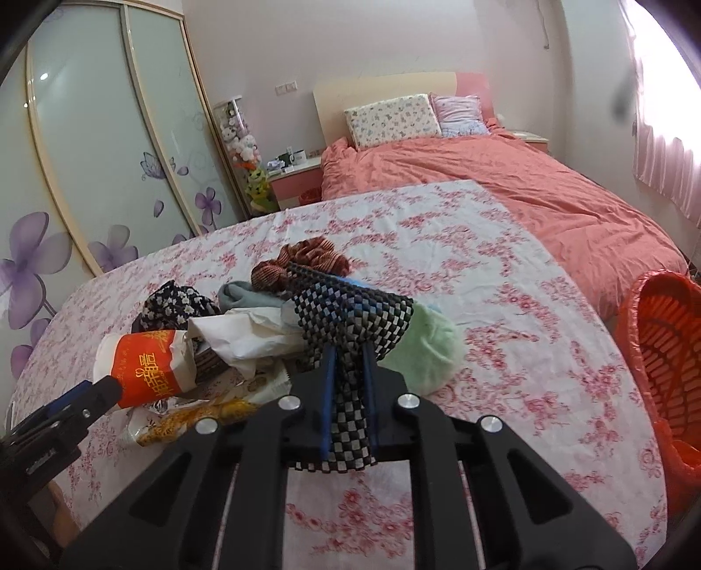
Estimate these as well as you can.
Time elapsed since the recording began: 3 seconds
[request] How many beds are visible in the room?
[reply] There is one bed visible in the room.
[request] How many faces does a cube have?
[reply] A cube has six faces.
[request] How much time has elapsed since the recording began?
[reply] The elapsed time is 3 seconds.
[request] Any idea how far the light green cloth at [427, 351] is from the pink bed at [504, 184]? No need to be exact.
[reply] 114 centimetres
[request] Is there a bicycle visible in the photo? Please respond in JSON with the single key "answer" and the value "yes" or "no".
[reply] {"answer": "no"}
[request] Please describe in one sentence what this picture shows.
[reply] A gripper is holding a black-and-white checkered cloth above a pile of fabrics and crumpled packaging on a table with a floral covering, in a bedroom with a bed and a wardrobe.
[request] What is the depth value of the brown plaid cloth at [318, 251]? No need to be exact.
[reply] 26 centimetres
